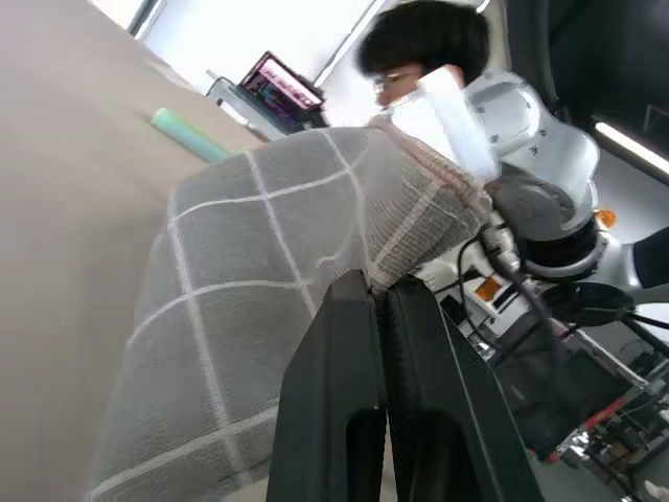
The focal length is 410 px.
Looking at this photo, what's the depth of the point at [430, 244]?

3.1 in.

For the point at [585, 227] and the grey plaid pouch at pixel [261, 313], whose distance to the camera is larger?

The point at [585, 227].

Check whether the distance from the camera to the point at [316, 161] is below 3 in.

No.

Which is further off, the point at [469, 128] or the point at [619, 303]?

The point at [619, 303].

Find the distance between the point at [552, 139] and the camera.

9.2 in.

how far is it the point at [585, 227] to the point at [430, 244]

10.2 in.

Estimate depth: the point at [255, 414].

3.7 in.

